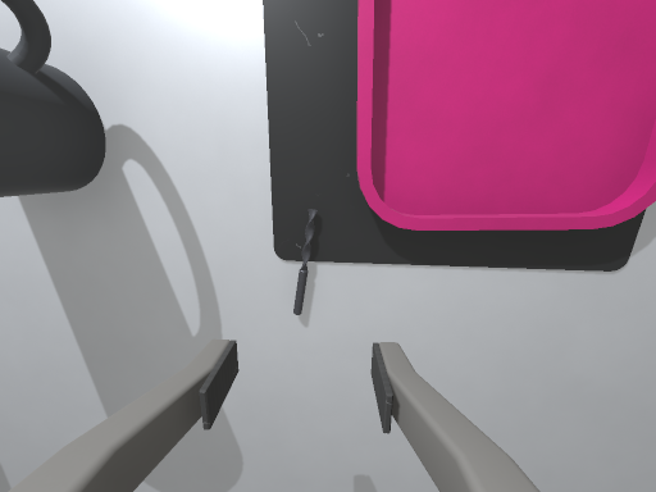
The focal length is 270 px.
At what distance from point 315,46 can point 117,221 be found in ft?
0.546

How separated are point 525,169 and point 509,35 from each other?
0.068 metres

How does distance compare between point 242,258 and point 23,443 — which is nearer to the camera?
point 242,258

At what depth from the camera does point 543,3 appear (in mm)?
131

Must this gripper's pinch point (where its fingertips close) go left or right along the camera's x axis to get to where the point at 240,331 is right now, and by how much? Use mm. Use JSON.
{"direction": "left", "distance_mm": 55}

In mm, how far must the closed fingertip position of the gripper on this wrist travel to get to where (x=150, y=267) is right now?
142

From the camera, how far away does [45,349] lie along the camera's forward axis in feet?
0.705

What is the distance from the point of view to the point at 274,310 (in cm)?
19.2

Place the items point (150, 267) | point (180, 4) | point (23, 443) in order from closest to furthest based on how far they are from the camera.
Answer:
point (180, 4), point (150, 267), point (23, 443)

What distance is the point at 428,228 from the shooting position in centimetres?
15.4

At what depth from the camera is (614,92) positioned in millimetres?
139

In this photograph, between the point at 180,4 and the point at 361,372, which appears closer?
the point at 180,4

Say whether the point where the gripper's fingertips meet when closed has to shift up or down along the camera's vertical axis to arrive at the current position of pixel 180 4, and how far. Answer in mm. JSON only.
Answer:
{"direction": "up", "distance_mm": 175}

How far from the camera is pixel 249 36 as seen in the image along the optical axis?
0.146 meters

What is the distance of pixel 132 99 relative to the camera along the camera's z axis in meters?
0.159

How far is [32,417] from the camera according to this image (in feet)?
0.776

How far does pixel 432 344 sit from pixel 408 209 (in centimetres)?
10.0

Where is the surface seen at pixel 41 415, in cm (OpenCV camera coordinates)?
(-25.1, 14.9, 23.6)

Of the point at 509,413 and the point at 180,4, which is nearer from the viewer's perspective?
the point at 180,4

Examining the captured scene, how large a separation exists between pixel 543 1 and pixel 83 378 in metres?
0.391

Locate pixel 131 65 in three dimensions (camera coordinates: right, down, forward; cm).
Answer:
(-11.2, -10.3, 15.4)

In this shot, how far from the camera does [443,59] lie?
0.140 m

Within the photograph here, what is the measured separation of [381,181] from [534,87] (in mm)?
91

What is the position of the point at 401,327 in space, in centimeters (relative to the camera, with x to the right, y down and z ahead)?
(5.2, 5.7, 19.0)

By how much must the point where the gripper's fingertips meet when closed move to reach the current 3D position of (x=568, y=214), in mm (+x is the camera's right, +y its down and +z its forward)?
(147, -64, 43)

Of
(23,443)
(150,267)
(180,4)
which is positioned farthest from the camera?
(23,443)

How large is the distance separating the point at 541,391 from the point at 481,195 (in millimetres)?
157
